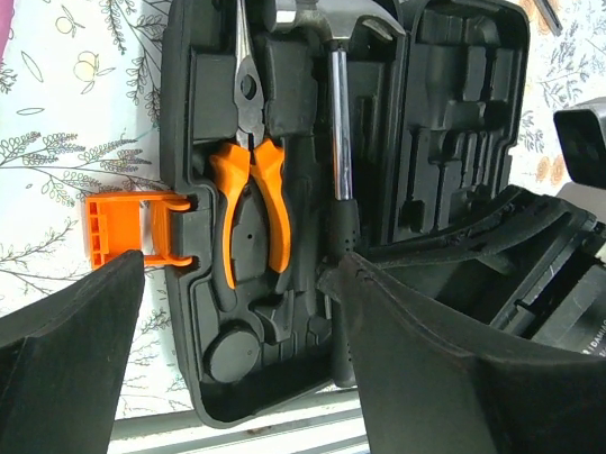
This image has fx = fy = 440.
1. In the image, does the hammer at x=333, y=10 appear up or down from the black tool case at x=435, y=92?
Up
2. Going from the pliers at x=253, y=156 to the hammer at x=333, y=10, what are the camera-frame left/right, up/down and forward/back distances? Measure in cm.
Right: 4.0 cm, then up: 7.3 cm, then back: 1.1 cm
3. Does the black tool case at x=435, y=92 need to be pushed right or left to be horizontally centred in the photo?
Left
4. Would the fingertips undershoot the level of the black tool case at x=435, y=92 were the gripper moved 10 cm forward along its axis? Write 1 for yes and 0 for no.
1
